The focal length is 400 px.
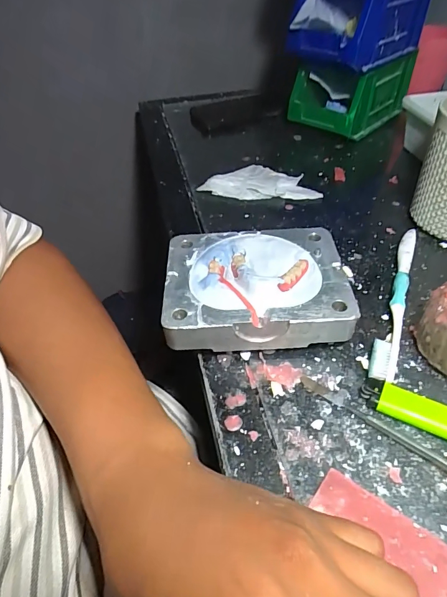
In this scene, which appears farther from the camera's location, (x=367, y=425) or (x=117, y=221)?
(x=117, y=221)

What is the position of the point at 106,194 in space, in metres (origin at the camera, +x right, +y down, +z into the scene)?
(-0.298, -0.267, 1.013)

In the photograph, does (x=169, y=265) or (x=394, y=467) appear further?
(x=169, y=265)

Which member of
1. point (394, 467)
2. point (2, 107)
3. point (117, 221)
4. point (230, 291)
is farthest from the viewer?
point (117, 221)

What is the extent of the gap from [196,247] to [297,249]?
0.085 m

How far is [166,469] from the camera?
0.624 ft

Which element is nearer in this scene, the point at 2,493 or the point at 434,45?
the point at 2,493

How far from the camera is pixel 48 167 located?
38.29 inches

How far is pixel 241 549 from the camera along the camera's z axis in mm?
148

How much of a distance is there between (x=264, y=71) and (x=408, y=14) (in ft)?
0.739

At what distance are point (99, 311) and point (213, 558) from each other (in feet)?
0.651

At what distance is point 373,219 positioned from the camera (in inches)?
16.46

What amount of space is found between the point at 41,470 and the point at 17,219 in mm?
190

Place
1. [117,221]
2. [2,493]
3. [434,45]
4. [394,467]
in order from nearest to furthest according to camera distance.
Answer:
[2,493], [394,467], [434,45], [117,221]

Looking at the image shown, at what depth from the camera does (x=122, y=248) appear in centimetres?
118.1

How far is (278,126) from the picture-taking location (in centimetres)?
58.1

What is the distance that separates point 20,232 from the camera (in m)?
0.314

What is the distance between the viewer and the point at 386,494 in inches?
8.91

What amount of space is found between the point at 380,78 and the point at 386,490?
0.498 m

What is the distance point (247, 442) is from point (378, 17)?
47.5 cm

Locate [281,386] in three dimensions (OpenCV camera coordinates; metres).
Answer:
(0.040, 0.061, 0.277)

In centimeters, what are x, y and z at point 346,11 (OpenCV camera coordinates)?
(15.4, -36.0, 49.7)

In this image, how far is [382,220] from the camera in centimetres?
41.2
